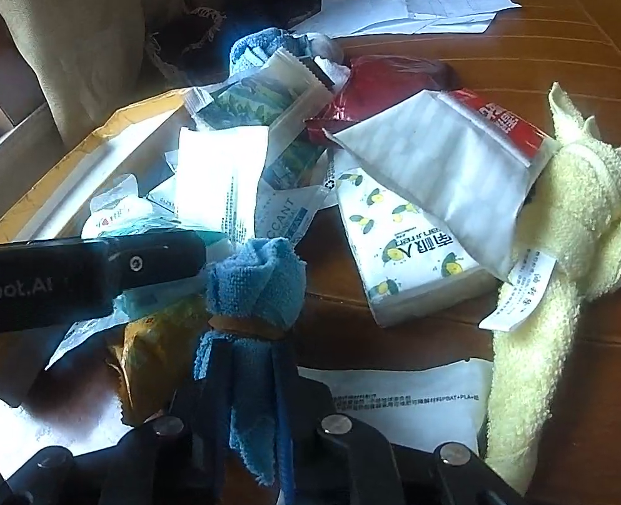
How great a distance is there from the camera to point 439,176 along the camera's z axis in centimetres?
11.6

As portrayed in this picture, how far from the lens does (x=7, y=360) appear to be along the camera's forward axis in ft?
0.517

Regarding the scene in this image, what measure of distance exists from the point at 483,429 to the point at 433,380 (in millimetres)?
26

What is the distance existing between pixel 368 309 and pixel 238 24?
1.744ft

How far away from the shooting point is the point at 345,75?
27.8 cm

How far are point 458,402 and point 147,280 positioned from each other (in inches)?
4.61

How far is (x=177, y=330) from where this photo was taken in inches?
5.71

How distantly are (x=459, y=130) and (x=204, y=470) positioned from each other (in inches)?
4.68

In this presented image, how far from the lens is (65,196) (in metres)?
0.356

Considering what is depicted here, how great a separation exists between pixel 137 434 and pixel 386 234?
0.112 m

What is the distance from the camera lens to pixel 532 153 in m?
0.117

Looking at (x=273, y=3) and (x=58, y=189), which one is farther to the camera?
(x=273, y=3)

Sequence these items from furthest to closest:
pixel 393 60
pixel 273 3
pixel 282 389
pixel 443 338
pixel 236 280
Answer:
pixel 273 3, pixel 393 60, pixel 443 338, pixel 236 280, pixel 282 389

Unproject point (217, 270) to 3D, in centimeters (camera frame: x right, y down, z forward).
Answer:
(-3.0, 0.6, 12.3)

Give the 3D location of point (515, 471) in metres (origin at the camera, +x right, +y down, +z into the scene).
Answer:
(0.061, 0.061, 0.085)

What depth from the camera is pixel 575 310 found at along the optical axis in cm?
10.1

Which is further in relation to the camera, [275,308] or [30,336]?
[30,336]

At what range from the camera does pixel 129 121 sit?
35.5cm

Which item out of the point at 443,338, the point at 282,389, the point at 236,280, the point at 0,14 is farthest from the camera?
the point at 0,14

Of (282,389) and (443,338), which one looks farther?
(443,338)

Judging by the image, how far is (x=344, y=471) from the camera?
70mm

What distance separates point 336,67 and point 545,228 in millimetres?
222

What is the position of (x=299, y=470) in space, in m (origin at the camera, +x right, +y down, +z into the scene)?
(-0.001, 0.045, 0.071)
